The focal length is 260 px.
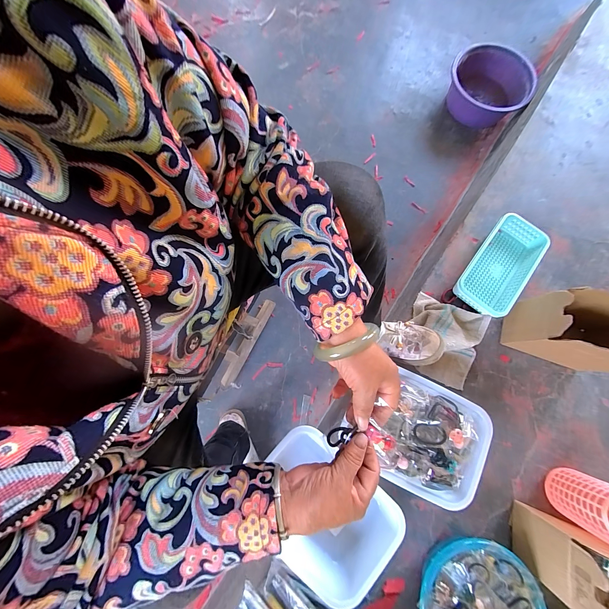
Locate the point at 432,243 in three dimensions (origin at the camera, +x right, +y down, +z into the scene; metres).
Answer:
(0.441, -0.212, 0.890)

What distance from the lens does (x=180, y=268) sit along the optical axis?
21.1cm

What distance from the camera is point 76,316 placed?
13.0cm

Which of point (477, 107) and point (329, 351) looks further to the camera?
point (477, 107)

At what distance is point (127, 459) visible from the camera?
24.3cm

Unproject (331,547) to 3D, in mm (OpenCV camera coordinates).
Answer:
(58, 516, 550)

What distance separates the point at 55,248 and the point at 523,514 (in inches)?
33.40

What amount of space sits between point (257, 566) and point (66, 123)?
799 mm

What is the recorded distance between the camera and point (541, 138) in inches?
29.59

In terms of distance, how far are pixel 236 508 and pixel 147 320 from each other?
0.219 meters

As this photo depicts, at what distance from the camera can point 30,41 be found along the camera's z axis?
0.351 feet

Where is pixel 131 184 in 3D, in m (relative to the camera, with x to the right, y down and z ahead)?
(-0.113, -0.078, 0.169)

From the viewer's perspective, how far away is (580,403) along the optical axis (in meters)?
0.623

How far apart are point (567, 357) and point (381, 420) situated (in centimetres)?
54.4

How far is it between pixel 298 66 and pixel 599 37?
3.270 ft

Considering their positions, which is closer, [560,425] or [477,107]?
[560,425]

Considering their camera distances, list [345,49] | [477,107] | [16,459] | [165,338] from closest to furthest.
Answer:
[16,459] < [165,338] < [477,107] < [345,49]

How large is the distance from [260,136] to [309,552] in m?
0.747

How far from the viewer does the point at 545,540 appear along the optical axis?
1.609 ft

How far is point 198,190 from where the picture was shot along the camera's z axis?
19.4 centimetres

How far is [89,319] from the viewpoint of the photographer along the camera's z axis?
0.134m

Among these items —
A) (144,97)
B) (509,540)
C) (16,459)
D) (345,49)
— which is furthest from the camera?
(345,49)

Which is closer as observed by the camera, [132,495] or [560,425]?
[132,495]
